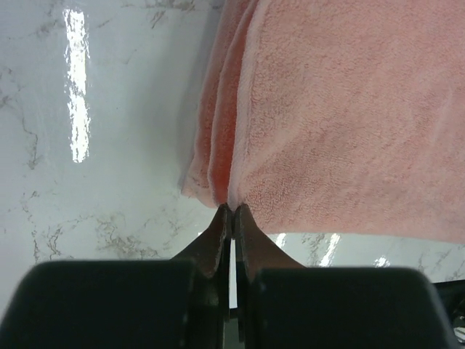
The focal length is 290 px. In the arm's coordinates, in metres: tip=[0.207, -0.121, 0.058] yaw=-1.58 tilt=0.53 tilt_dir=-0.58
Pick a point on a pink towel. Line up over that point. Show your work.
Pink towel: pixel (331, 110)
Where the gripper would land: (211, 172)
Offset right in the image ≈ 0.074 m
Offset up in the image ≈ 0.041 m
Image right, in the arm's axes = (cos(yaw), sin(yaw)) = (cos(-1.58), sin(-1.58)) = (-0.009, -1.000)
Image up, in the arm's axes = (-sin(yaw), cos(yaw)) = (1.000, -0.009)
Move = offset right · image right + offset up · image up = 0.074 · (-0.009, -1.000) + 0.041 · (1.000, -0.009) = (0.040, -0.074) m
Goal = tip + move = (0.207, -0.121) + (0.040, -0.074) = (0.247, -0.195) m
Length of the move = √(0.040² + (-0.074)²) = 0.084 m
Lined up already (within 0.02 m)? 0.084 ≥ 0.02, so no
